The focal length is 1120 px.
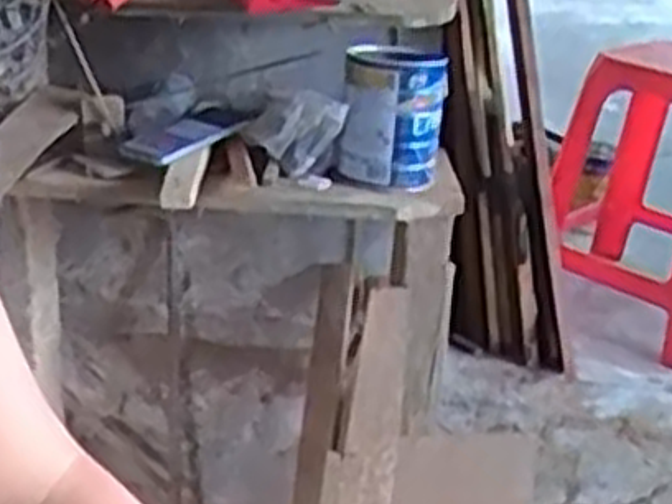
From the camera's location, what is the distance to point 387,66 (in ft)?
4.616

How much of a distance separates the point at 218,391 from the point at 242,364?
0.198 ft

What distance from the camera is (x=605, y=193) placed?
213.6cm

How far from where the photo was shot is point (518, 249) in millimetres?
1657

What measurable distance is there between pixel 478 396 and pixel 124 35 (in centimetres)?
76.6

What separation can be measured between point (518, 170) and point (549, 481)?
1.619ft

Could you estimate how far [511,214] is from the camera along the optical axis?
1648 mm

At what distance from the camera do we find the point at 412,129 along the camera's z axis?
1371mm

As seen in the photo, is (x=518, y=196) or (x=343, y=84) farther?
(x=518, y=196)

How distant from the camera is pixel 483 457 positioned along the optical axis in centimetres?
168.7

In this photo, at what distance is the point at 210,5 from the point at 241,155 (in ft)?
0.616

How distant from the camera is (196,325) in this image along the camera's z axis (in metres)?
1.811

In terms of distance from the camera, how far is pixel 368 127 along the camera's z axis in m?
1.383

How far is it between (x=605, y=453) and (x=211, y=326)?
65.9cm

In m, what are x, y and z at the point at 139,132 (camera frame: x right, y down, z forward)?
(-0.255, -0.155, 1.456)

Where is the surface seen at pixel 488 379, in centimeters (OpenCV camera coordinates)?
(23.6, 19.8, 173.7)

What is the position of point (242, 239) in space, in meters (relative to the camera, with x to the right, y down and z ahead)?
(-0.149, -0.020, 1.797)

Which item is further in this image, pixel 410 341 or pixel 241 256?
pixel 241 256

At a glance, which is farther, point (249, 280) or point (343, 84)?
point (249, 280)

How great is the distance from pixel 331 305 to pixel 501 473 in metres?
0.365

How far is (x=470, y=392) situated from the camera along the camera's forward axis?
5.724 ft
